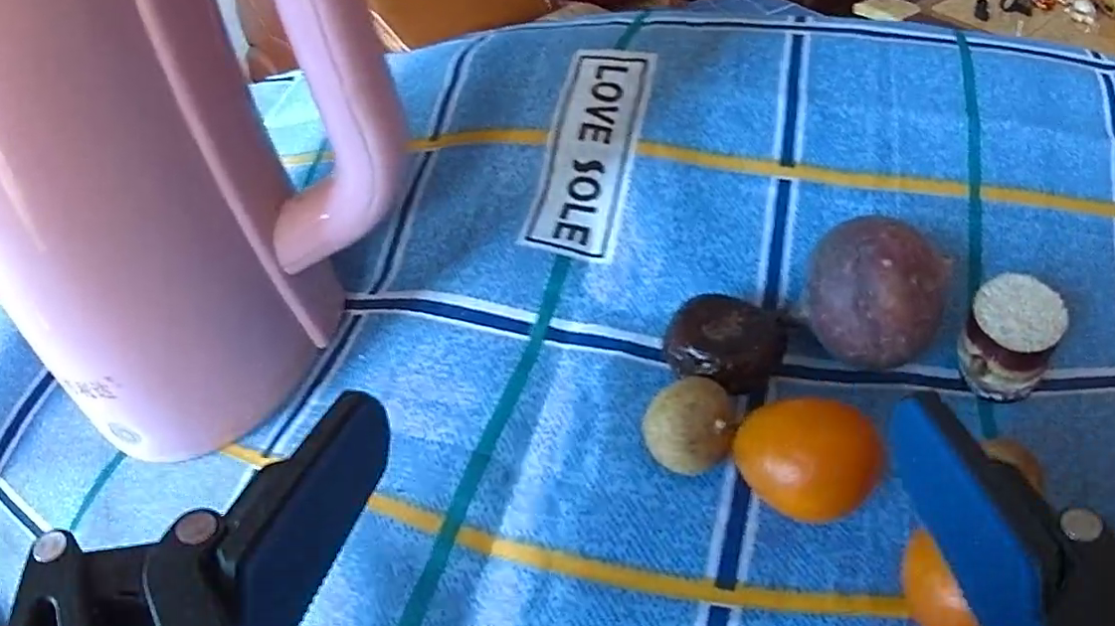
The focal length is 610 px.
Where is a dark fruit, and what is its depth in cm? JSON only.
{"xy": [723, 340], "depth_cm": 17.9}
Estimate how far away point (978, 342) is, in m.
0.168
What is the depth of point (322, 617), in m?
0.127
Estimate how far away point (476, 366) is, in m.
0.200
